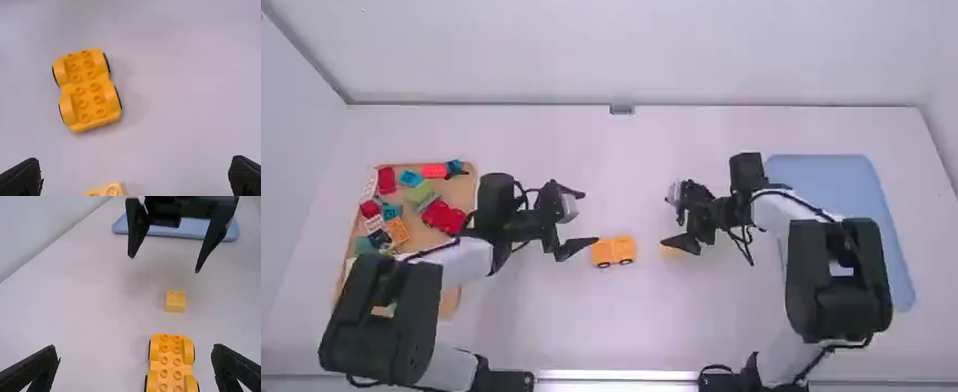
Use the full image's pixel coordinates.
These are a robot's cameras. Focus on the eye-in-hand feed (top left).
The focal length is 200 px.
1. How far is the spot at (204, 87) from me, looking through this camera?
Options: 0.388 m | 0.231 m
0.231 m
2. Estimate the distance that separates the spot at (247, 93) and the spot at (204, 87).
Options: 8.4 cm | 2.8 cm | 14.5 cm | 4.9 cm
4.9 cm
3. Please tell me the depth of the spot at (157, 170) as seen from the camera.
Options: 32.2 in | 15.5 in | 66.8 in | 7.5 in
7.5 in
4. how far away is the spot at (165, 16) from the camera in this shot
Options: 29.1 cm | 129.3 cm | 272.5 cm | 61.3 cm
29.1 cm
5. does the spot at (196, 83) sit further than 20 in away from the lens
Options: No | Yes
No
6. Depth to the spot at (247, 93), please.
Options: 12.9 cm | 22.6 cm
22.6 cm
